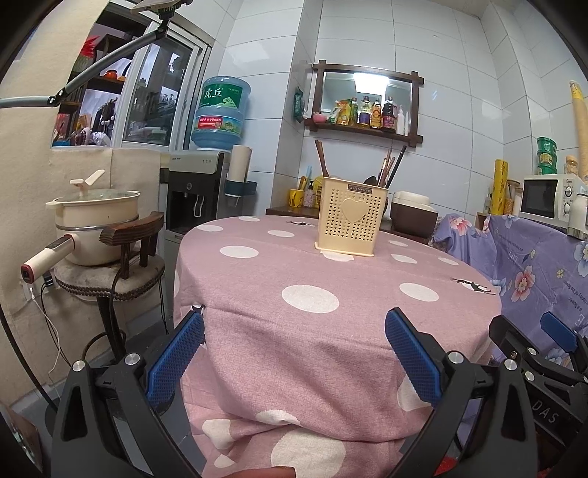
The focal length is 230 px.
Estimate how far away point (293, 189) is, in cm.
131.7
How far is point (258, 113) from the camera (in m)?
1.049
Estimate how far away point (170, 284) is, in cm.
109.6
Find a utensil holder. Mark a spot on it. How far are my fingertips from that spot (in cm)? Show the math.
Where the fingertips would meet: at (294, 305), depth: about 13.1 cm
Utensil holder: at (350, 217), depth: about 45.5 cm
Forward = object depth - fingertip depth = 45.5 - 13.1 = 32.4 cm
Right of the fingertips: about 11.6 cm
Down from the fingertips: about -9.7 cm
Total distance = sqrt(forward^2 + right^2 + down^2) = sqrt(32.4^2 + 11.6^2 + (-9.7)^2) = 35.8 cm
